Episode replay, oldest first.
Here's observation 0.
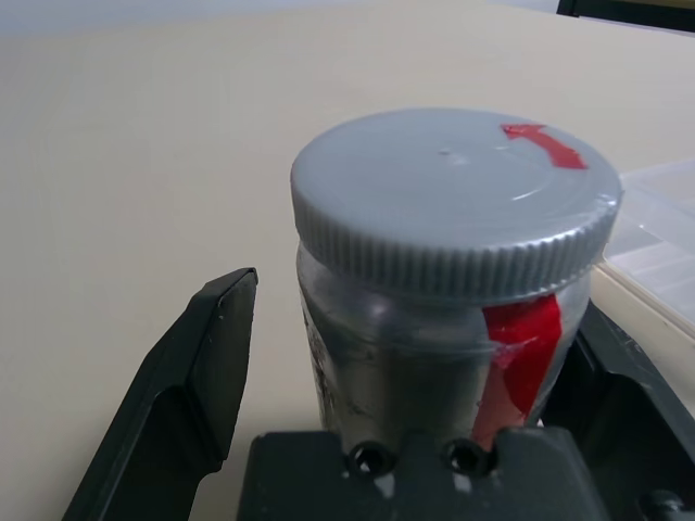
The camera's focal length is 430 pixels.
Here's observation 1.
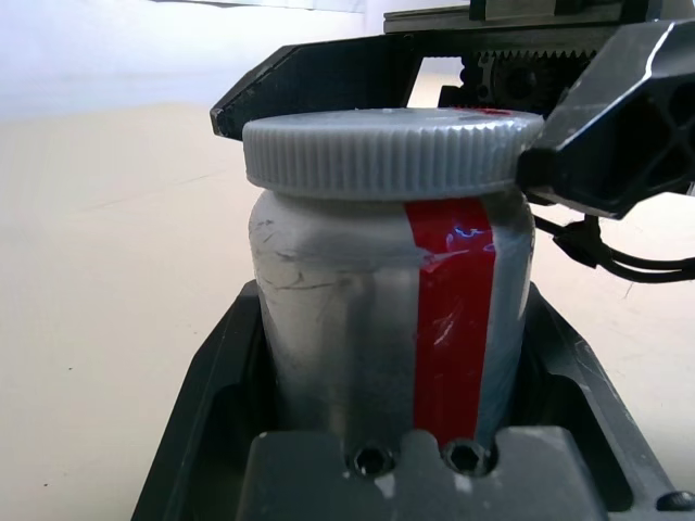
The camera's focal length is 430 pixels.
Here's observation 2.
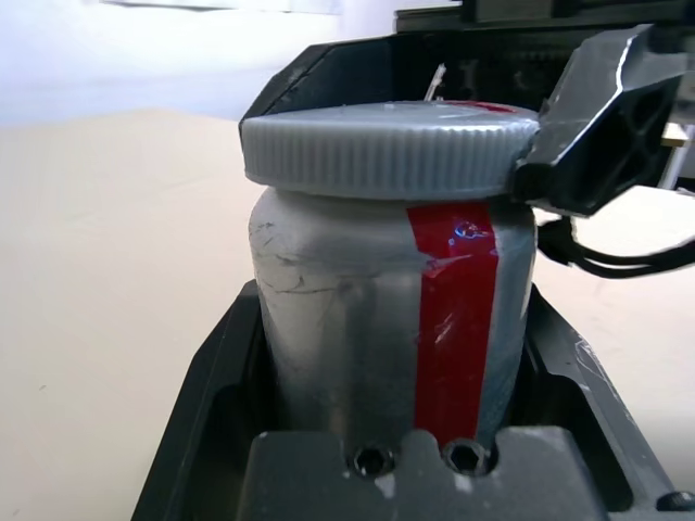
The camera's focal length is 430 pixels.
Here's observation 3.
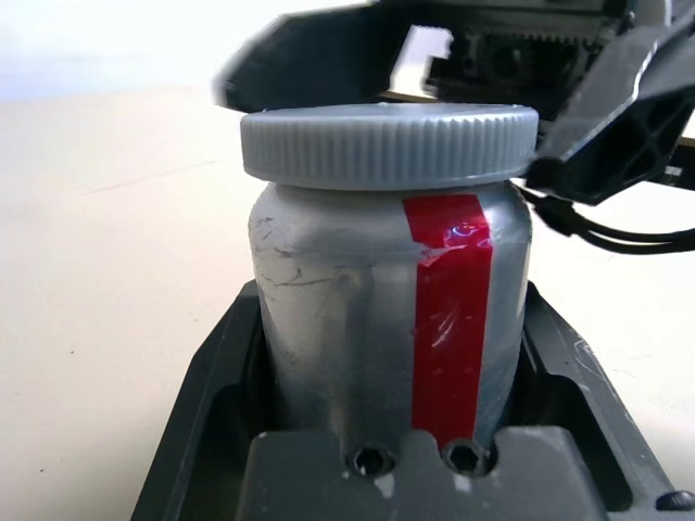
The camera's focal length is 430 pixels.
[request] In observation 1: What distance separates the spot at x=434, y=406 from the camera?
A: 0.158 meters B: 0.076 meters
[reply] B
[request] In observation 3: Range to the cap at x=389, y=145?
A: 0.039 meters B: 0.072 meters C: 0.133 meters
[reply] B
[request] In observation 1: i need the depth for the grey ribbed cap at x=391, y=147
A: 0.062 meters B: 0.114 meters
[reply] A
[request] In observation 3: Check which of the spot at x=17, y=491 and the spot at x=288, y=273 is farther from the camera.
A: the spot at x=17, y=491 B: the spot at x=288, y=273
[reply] A
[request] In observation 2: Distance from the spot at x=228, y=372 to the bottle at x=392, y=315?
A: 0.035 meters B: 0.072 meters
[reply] A
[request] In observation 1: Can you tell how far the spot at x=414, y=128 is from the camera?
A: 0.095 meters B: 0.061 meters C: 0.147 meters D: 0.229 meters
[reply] B
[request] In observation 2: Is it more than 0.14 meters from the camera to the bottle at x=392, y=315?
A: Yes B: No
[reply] B
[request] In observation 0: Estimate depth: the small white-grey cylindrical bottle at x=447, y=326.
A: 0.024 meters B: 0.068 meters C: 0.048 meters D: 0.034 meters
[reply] B
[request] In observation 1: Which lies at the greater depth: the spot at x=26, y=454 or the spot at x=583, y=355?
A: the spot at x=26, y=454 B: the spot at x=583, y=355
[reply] A
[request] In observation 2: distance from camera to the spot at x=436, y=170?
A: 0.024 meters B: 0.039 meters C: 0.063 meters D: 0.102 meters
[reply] C
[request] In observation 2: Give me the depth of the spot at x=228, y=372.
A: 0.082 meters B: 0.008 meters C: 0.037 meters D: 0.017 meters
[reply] A
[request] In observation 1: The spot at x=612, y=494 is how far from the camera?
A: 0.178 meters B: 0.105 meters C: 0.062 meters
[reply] C
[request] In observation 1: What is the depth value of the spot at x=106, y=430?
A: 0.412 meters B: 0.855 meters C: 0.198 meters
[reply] C
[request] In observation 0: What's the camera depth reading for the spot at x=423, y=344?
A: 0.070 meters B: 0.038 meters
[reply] A
